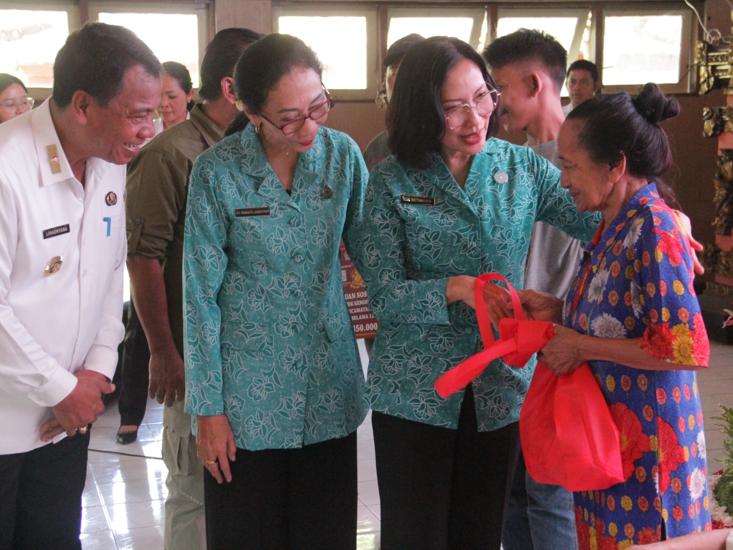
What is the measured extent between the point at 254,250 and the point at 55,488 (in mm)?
762

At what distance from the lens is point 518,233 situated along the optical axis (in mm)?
1907

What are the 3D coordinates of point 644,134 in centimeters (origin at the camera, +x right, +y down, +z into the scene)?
(58, -29, 167)

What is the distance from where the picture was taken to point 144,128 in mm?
1900

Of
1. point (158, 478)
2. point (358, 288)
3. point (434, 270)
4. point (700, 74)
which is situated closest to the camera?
point (434, 270)

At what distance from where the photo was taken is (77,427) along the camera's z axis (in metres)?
1.88

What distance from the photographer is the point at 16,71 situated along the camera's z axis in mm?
6531

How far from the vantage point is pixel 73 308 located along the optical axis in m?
1.92

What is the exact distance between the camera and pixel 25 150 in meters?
1.78

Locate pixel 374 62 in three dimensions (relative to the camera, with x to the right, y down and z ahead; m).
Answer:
(0.08, -1.95, 7.30)

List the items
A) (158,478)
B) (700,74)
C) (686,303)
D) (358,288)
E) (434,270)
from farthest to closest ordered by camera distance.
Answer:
1. (700,74)
2. (158,478)
3. (358,288)
4. (434,270)
5. (686,303)

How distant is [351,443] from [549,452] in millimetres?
599

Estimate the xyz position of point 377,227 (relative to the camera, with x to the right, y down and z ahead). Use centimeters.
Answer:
(3, -11, 186)

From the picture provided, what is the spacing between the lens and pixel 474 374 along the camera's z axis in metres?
1.70

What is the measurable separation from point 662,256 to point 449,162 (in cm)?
59

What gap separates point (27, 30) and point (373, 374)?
578cm

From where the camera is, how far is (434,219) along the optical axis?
185 centimetres

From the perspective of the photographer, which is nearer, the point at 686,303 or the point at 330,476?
the point at 686,303

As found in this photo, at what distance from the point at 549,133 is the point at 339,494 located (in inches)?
50.6

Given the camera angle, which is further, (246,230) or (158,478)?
(158,478)

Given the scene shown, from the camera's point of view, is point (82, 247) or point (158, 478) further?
point (158, 478)

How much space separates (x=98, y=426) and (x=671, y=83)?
6.19 m

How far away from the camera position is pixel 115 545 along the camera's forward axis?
3231 mm
